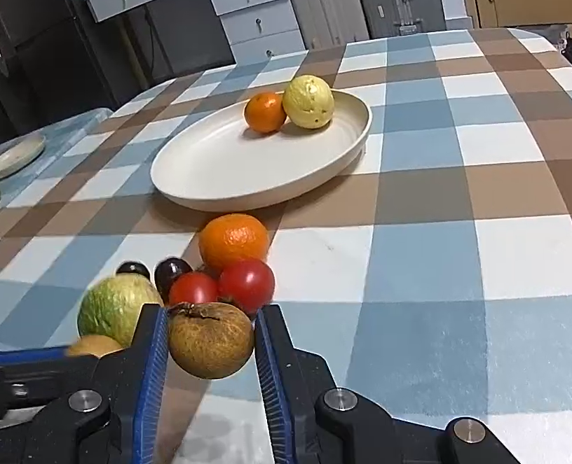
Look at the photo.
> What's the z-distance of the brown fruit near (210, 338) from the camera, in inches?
4.8
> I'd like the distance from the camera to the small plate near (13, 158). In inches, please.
37.5
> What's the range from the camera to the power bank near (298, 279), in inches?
Not visible.
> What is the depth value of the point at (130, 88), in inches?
87.7
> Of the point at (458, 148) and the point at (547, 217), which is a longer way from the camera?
point at (458, 148)
